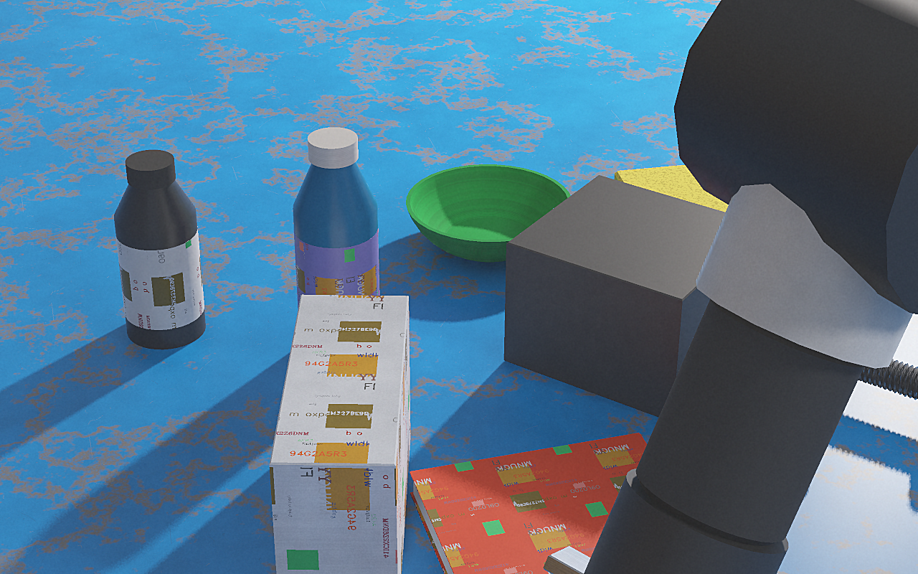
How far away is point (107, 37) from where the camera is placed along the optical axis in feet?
5.015

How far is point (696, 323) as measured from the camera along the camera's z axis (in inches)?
39.02

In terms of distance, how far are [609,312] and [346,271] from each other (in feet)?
0.531

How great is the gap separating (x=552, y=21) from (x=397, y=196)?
38.2cm

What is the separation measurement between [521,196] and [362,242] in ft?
0.787

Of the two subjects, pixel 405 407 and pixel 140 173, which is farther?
pixel 140 173

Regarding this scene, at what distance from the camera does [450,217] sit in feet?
3.986

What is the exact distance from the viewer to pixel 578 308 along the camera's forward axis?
101.0cm

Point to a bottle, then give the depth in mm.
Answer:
[158,255], 1040 mm

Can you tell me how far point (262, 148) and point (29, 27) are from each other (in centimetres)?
35.2

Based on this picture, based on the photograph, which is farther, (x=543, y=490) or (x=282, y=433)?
(x=543, y=490)

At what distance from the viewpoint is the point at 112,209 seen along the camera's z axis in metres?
1.240

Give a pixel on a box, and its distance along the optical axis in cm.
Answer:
[609,290], 99.0 cm

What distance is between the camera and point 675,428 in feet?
1.831

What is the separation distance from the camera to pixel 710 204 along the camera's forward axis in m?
1.176

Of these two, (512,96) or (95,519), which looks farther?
(512,96)

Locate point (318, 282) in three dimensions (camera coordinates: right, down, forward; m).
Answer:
(-0.086, -0.003, 1.020)

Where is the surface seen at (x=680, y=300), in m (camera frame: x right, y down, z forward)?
(0.128, 0.008, 0.963)

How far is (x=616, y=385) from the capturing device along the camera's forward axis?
101.9 cm
